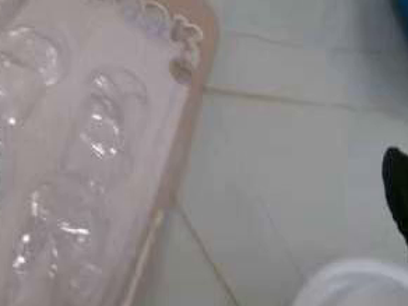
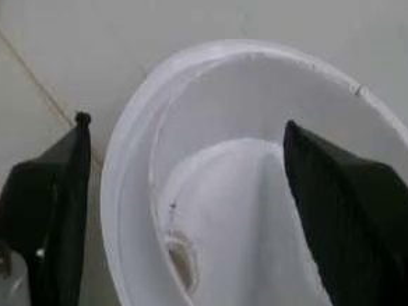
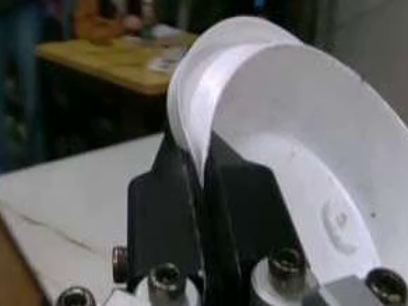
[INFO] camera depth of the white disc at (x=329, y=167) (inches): 7
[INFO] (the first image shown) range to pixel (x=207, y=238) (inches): 8
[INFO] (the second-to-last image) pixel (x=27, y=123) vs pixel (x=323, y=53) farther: pixel (x=323, y=53)
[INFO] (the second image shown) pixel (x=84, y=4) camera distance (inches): 6
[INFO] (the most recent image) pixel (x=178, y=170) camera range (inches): 5
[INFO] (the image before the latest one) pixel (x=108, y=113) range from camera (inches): 6
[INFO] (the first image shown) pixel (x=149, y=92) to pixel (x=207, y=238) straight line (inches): 3
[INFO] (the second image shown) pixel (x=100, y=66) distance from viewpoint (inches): 6
